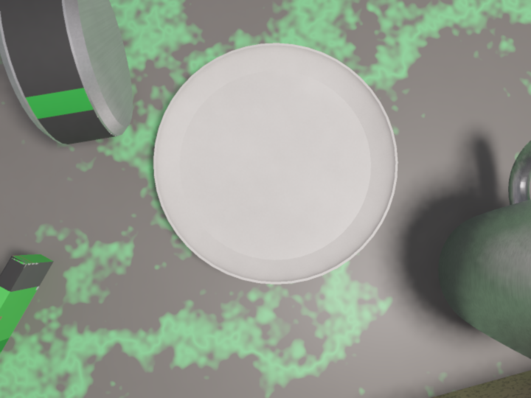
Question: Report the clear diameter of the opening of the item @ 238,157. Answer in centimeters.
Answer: 13.3

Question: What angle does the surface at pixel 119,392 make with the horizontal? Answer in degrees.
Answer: 0

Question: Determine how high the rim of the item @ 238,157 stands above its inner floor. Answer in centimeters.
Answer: 0.9

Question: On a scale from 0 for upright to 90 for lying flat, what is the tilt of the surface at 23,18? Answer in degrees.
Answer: 89

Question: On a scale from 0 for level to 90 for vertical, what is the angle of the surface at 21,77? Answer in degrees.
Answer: 32

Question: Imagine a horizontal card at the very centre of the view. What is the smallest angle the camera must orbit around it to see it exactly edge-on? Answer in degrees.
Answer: 85

